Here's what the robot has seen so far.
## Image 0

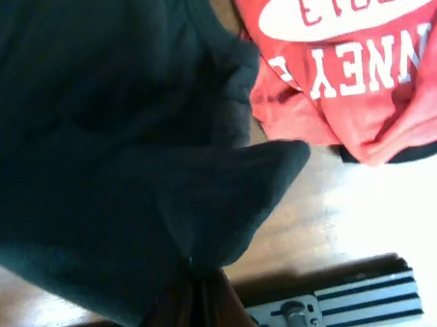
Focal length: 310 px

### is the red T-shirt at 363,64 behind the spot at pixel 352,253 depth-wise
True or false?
False.

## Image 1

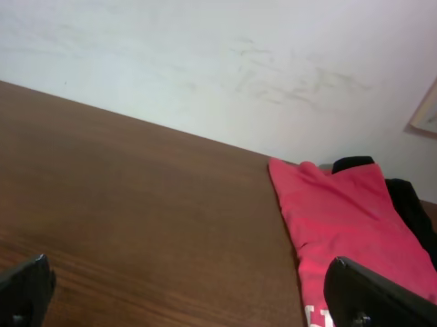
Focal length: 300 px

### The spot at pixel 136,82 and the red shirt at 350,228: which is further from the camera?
It would be the spot at pixel 136,82.

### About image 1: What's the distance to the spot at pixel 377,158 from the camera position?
The camera is 635 mm from the spot at pixel 377,158.

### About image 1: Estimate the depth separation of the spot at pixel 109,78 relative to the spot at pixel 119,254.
Something like 284 mm.

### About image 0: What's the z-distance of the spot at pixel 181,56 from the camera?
Approximately 283 mm.

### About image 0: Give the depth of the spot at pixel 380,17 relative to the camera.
265 mm.

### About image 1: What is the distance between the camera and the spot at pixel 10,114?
484 mm.

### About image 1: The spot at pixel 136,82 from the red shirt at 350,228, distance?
That's roughly 464 mm.

